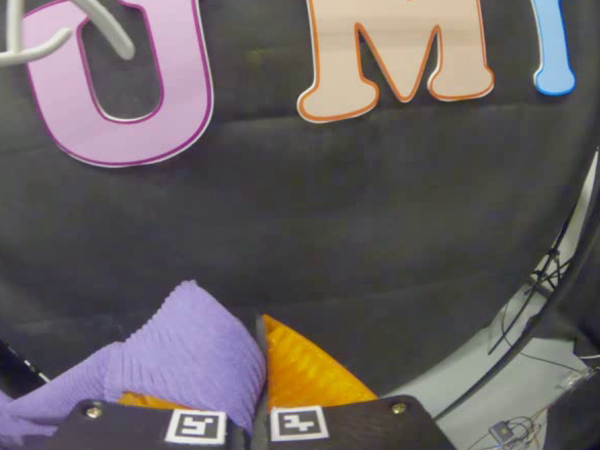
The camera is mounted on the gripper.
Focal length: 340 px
Who is nearer to the camera, the garment located at x=190, y=346 or the spot at x=306, y=423?
Answer:
The spot at x=306, y=423
Tell me the distance from the camera to the spot at x=156, y=155. (in mm)
Answer:
391 mm
Work out which of the spot at x=220, y=430 and the spot at x=380, y=203 is closer to the camera.
Answer:
The spot at x=220, y=430
